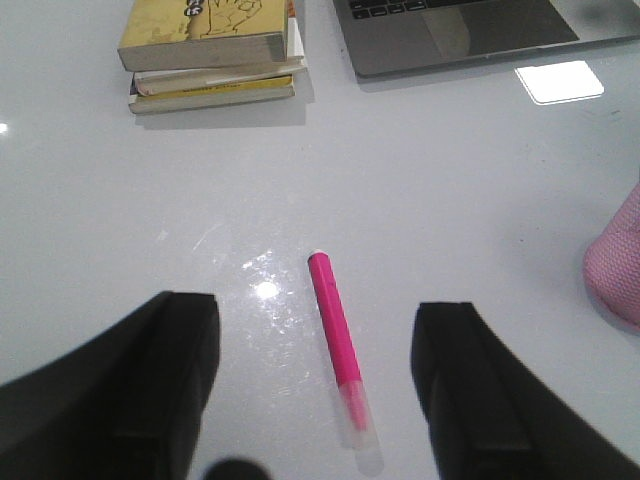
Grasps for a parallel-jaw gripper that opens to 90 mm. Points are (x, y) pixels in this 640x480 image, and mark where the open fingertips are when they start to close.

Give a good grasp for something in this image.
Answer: [[307, 332], [362, 319]]

